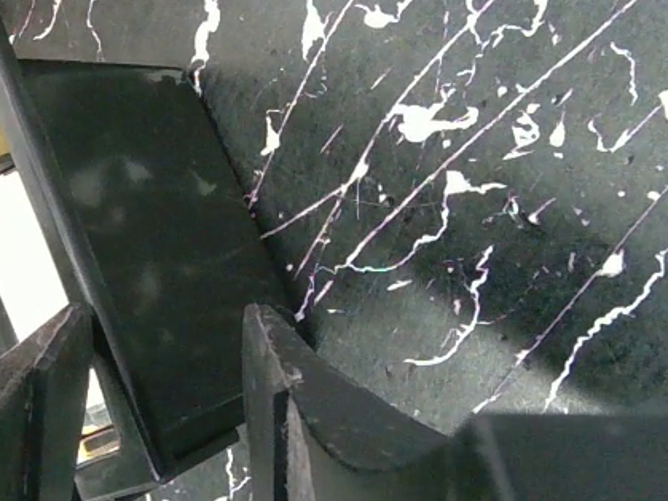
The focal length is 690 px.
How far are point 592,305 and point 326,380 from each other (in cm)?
9.2

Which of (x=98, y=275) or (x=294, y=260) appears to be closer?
(x=98, y=275)

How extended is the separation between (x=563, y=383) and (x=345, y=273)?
0.203ft

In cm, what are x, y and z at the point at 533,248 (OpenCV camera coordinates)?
(4.6, -0.1, 17.5)

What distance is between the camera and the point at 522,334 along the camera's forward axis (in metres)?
0.180

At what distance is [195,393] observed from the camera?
0.162 m

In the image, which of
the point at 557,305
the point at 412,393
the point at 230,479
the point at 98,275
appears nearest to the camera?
the point at 98,275

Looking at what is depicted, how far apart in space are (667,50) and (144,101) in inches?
4.96

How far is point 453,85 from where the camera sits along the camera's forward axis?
0.178m

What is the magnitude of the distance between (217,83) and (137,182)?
54 mm

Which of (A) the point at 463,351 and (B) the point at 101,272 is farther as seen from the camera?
(A) the point at 463,351

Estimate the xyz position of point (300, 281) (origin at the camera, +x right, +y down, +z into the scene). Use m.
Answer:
(-0.011, 0.009, 0.211)

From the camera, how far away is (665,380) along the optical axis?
166 millimetres

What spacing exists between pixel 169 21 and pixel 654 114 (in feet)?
0.469

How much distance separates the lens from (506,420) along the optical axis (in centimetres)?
3.7

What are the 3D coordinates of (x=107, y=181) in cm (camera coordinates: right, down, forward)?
(-5.7, -1.8, 16.7)

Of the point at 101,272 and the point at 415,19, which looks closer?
the point at 101,272

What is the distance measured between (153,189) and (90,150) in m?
0.021

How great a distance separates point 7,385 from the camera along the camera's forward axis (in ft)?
0.292

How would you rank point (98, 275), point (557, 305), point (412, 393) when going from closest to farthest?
point (98, 275) < point (557, 305) < point (412, 393)

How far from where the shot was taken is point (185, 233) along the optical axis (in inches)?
7.21

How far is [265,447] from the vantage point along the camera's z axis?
0.100 m

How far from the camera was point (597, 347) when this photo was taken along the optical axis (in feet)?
0.563
